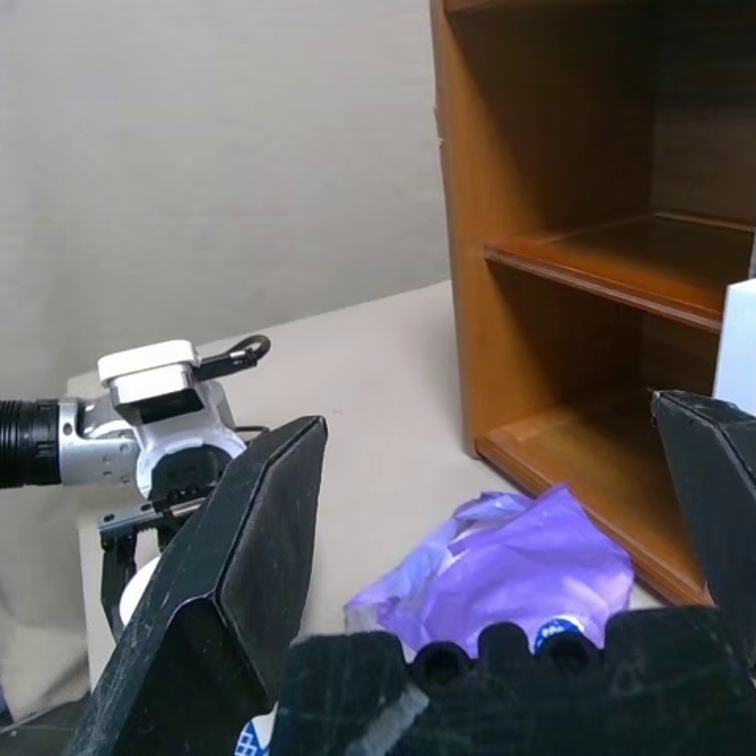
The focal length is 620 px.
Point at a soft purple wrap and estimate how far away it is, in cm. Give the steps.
Pixel: (523, 559)
Edge pixels: (379, 580), (628, 561)
Apparent size = √((628 - 379)² + (580 - 561)²) = 250 px
Actual size ≈ 11.9 cm
Depth = focal length × actual size / apparent size = 620 × 11.9 / 250 = 29.5 cm
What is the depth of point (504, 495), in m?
0.305
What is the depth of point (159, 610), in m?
0.065
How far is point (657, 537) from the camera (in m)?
0.350
